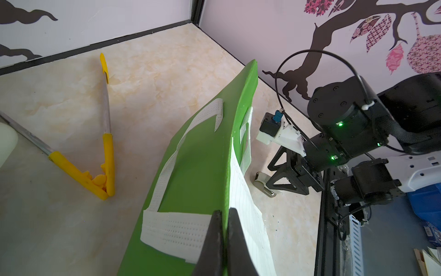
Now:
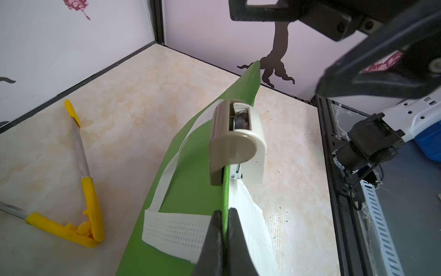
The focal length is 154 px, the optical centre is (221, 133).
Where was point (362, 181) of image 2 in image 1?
[351, 215]
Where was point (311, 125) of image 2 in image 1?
hidden
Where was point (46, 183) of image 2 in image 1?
[69, 127]
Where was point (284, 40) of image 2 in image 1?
[315, 60]
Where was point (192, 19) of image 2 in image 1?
[233, 10]
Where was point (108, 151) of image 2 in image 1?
[129, 115]
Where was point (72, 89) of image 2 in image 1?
[105, 43]
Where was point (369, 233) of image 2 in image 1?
[346, 263]
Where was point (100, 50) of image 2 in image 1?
[139, 13]
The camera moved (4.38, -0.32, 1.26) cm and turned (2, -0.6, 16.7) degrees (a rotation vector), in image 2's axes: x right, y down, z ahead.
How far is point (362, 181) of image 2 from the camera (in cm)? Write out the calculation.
In image 1: (351, 215)
Lens distortion: small, but non-square pixels can throw off triangulation
Depth by eye ≈ 40.8 cm
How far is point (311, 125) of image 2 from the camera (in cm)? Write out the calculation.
In image 1: hidden, so can't triangulate
Depth by eye ≈ 54.0 cm
